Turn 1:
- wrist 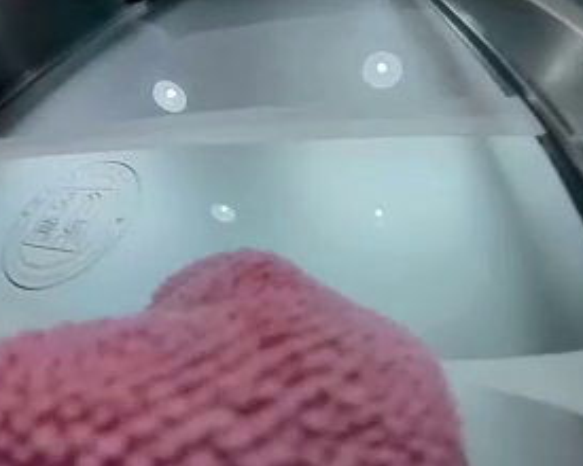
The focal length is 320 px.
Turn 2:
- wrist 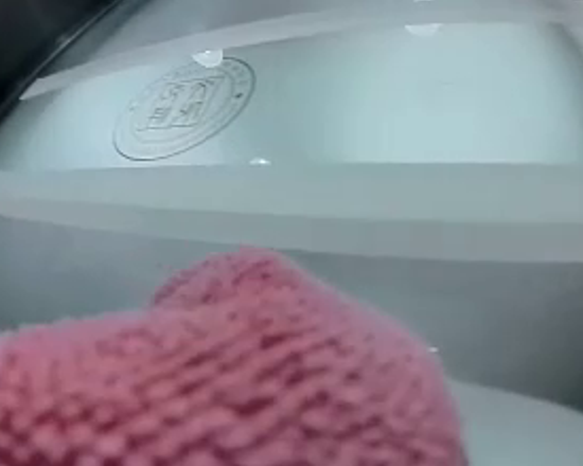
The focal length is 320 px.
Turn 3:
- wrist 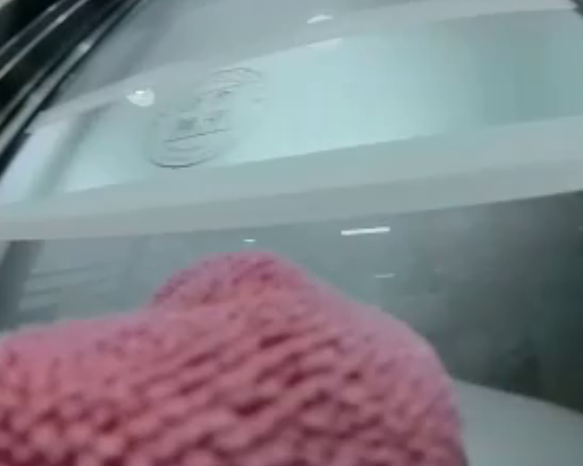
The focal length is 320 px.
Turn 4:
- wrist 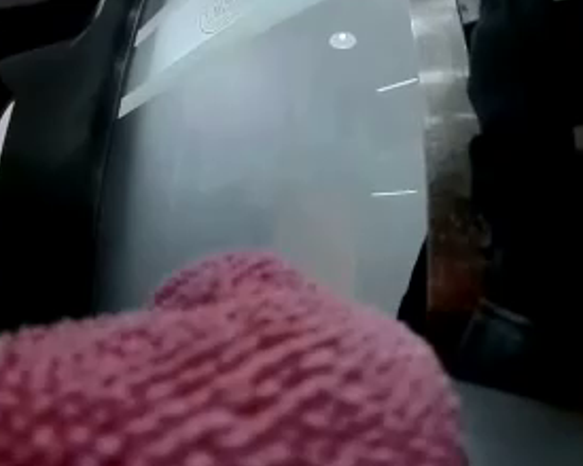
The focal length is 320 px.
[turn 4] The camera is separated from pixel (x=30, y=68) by 54.5 centimeters.
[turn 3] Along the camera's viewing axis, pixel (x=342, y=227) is 15.6 centimeters out.
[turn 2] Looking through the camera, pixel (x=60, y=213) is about 20.5 centimeters away.
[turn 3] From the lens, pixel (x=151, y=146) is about 24.8 centimeters away.
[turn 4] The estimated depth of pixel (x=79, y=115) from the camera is 65.4 centimeters.
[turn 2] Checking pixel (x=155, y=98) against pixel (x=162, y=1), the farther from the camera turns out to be pixel (x=162, y=1).
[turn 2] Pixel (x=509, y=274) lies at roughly 11.5 centimeters from the camera.
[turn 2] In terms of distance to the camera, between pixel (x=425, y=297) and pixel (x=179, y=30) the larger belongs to pixel (x=179, y=30).
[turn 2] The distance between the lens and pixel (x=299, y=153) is 17.4 centimeters.
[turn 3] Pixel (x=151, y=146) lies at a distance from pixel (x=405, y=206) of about 20.8 centimeters.
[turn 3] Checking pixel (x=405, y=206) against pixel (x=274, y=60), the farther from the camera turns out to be pixel (x=274, y=60).
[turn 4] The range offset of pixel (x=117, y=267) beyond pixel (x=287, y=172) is 24.9 centimeters.
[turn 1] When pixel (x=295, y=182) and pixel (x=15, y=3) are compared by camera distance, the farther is pixel (x=15, y=3).
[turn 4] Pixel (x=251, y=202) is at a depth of 34.1 centimeters.
